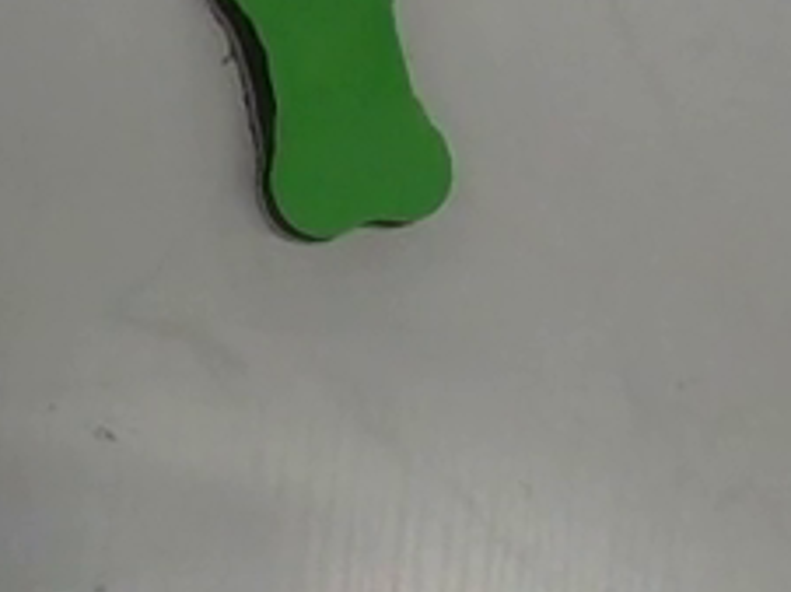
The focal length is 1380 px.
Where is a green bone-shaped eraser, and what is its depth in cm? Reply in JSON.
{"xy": [327, 71], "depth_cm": 29.7}
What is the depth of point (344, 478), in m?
0.311
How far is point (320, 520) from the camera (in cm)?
30.9
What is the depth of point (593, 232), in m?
0.332
